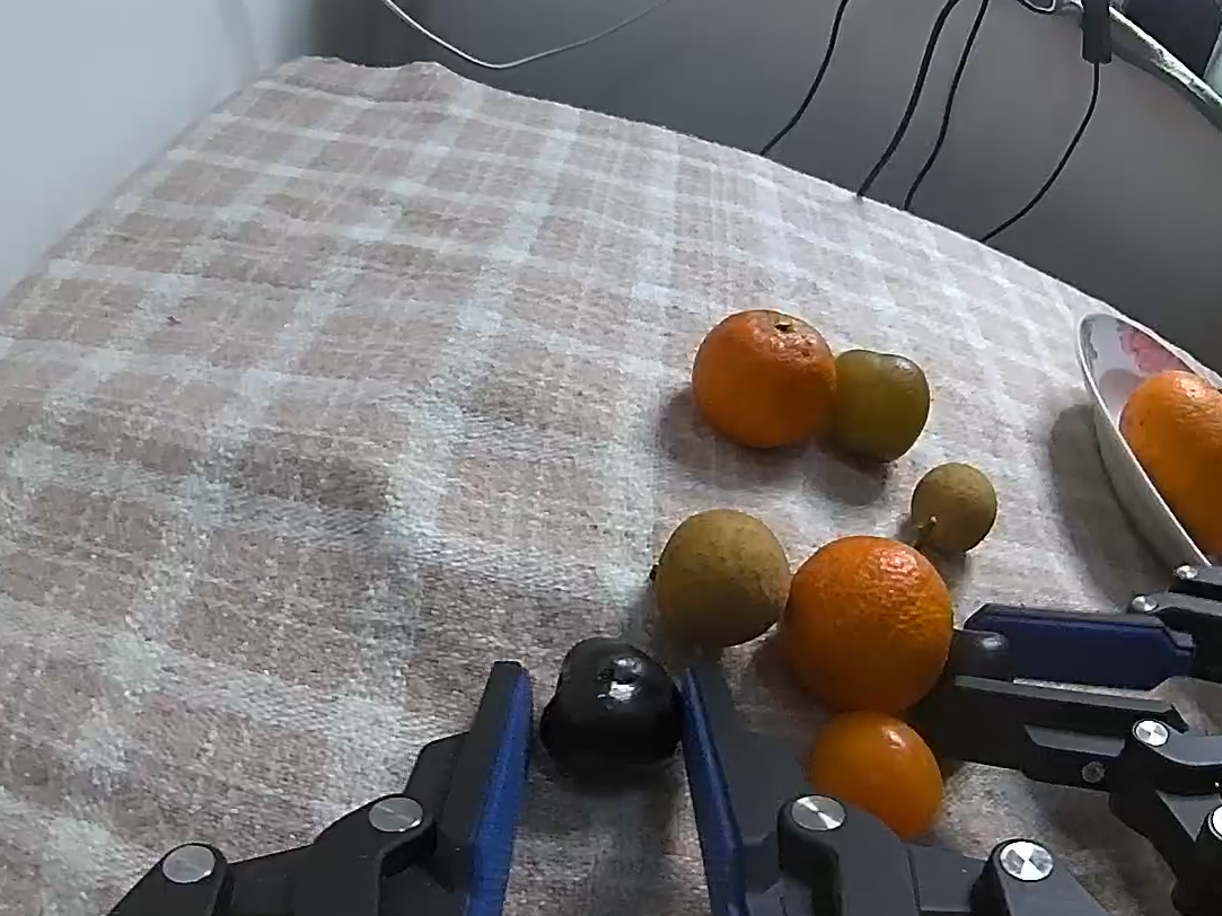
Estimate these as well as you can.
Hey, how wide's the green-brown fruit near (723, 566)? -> 25 millimeters.
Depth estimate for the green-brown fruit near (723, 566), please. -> 126 millimeters.
